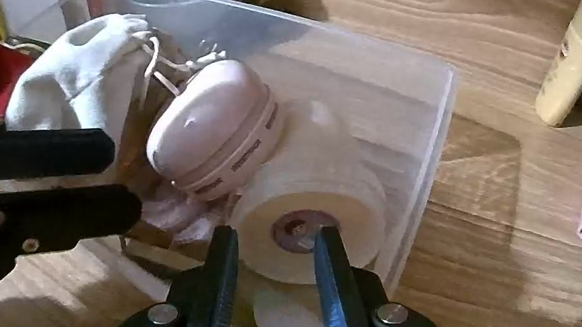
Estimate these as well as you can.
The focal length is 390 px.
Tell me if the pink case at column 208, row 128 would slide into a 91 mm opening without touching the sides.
yes
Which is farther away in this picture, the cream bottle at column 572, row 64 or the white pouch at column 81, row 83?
Farther: the cream bottle
